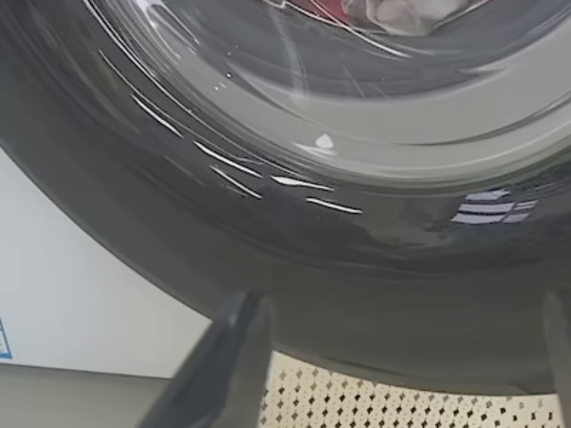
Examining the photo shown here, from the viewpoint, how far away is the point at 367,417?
1.840 ft

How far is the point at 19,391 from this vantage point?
23.87 inches

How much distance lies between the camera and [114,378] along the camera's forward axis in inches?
24.45

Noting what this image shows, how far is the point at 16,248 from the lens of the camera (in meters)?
0.519

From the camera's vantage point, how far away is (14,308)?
0.563m
